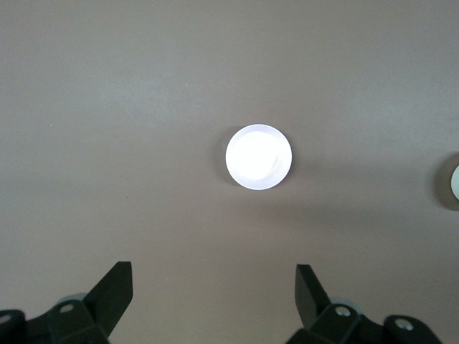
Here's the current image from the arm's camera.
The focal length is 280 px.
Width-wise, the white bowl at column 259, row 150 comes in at 12.1 centimeters.
